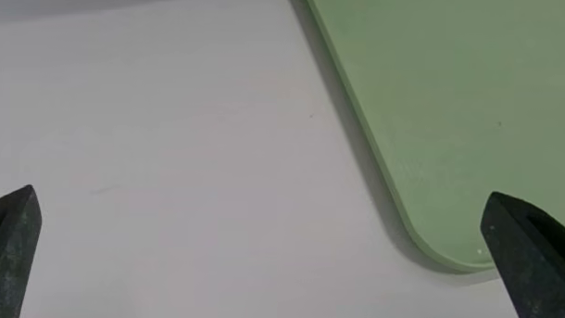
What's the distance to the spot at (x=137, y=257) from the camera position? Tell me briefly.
294 millimeters or so.

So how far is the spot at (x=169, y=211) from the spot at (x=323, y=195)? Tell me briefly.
About 84 millimeters apart.

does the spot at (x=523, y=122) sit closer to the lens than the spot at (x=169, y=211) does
no

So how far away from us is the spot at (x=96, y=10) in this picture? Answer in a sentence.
The depth is 378 millimeters.

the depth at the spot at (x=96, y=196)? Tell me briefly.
Looks like 309 millimeters.

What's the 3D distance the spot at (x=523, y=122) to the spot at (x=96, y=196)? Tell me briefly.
Just about 256 millimeters.

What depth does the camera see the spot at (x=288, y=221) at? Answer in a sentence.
It's about 319 millimeters away.

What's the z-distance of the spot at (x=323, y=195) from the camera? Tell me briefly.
Somewhere near 332 millimeters.

